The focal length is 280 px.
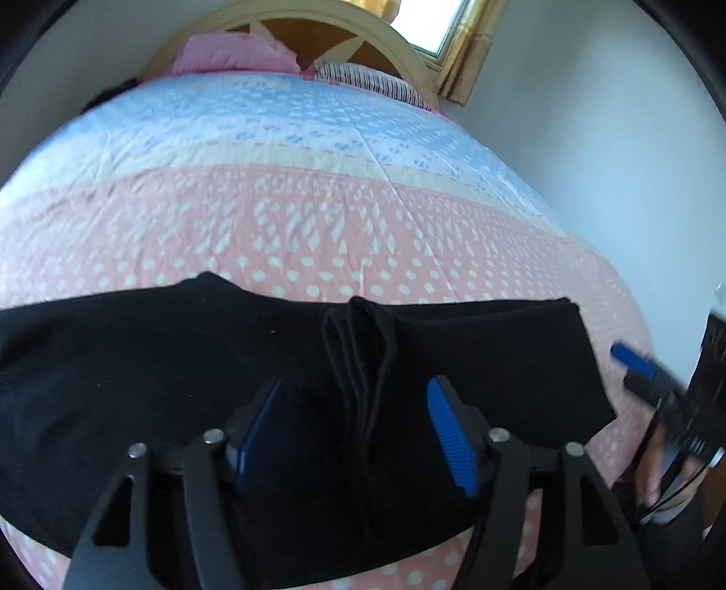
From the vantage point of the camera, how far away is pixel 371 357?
14.0cm

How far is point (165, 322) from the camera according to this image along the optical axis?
128mm

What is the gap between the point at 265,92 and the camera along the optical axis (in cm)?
57.4

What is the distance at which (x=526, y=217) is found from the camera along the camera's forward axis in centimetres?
47.7

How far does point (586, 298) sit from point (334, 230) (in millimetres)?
397

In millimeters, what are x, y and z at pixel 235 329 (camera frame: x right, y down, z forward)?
(-64, 11, 139)

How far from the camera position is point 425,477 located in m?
0.123

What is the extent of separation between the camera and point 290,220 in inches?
9.31

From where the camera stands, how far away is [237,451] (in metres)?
0.064

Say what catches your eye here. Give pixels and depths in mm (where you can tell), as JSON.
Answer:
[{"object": "pink pillow", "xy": [231, 54]}, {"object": "white wall", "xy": [612, 159]}, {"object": "bed cover", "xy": [317, 218], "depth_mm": 250}, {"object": "striped pillow", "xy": [363, 75], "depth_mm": 1063}]

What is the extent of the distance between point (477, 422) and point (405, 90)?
161.1 cm

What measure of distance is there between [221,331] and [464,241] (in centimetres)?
27.6

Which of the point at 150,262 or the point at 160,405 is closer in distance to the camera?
the point at 160,405

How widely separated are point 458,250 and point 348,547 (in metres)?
0.283

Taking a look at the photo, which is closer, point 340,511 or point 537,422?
point 340,511

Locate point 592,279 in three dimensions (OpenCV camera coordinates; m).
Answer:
(0.485, -0.062, 0.408)

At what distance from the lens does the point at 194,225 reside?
0.200 m

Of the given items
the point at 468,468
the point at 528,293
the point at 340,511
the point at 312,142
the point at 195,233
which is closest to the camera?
the point at 468,468
